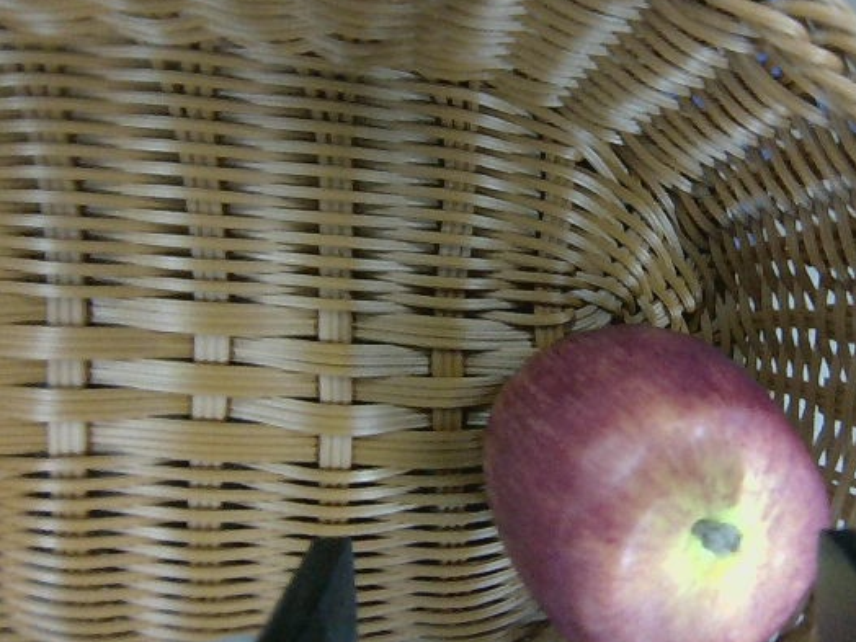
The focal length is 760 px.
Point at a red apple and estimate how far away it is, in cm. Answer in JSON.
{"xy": [657, 495], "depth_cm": 15.5}
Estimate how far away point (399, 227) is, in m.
0.20
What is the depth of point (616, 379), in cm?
16.8
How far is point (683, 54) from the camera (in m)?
0.17
